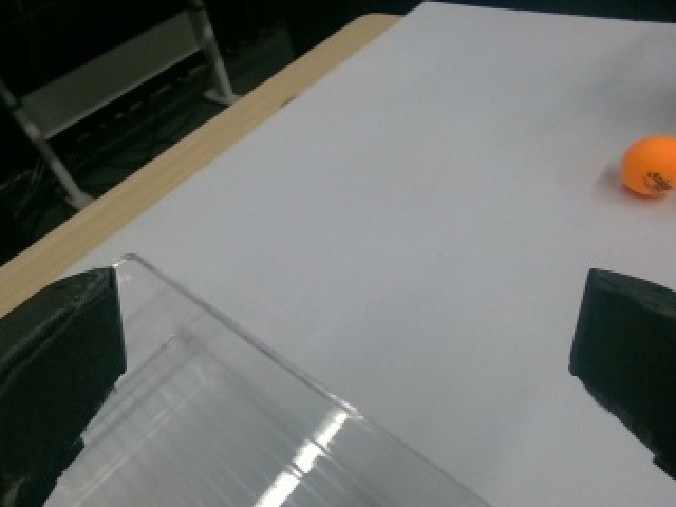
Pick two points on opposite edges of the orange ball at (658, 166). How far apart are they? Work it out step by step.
Real size ≈ 3.9 cm
Opposite edges: (658, 136), (658, 195)
Apparent size = 195 - 136 = 59 px
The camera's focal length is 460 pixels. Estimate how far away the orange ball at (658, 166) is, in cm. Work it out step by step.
Depth = focal length × real size / apparent size = 460 × 3.9 / 59 = 30.4 cm
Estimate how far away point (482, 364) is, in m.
0.262
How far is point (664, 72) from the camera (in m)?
0.413
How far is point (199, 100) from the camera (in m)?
2.009
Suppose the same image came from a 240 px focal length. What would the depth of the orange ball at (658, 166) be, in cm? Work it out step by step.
Depth = focal length × real size / apparent size = 240 × 3.9 / 59 = 15.9 cm
